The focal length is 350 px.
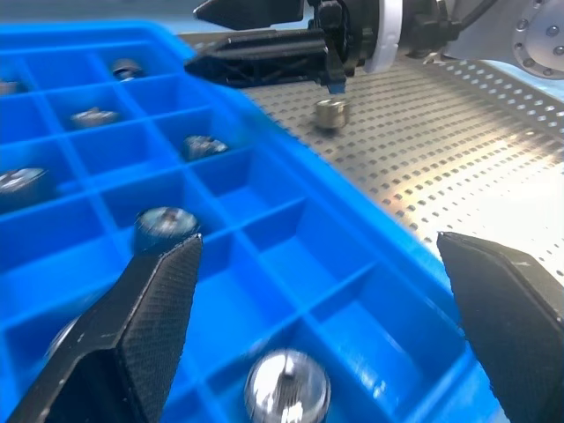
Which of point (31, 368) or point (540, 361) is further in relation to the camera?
point (31, 368)

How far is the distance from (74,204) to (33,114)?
0.107m

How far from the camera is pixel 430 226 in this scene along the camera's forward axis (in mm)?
294

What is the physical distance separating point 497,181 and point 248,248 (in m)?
0.319

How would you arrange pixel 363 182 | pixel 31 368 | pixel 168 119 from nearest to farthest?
pixel 31 368, pixel 168 119, pixel 363 182

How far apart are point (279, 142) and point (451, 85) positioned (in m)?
0.450

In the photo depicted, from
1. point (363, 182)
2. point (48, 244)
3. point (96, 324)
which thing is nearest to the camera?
point (96, 324)

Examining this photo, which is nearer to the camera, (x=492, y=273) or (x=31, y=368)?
(x=492, y=273)

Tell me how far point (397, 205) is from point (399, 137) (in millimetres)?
126

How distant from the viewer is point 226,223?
0.191 meters

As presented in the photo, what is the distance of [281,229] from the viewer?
8.48 inches

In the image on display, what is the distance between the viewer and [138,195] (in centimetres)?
20.2

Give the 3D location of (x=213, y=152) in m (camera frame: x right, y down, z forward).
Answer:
(-0.046, -0.042, 0.241)

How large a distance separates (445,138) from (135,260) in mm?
421

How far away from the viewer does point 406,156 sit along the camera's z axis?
1.215ft

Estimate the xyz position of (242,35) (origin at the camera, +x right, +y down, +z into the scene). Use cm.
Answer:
(-2.0, -9.6, 18.5)

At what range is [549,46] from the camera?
18.3 cm

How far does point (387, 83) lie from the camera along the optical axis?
0.505 metres

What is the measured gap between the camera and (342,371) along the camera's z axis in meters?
0.150

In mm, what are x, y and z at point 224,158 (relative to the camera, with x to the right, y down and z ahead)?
(-37, -36, 225)

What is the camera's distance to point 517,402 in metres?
0.070

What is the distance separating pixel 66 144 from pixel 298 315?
173mm

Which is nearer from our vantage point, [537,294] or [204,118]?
[537,294]
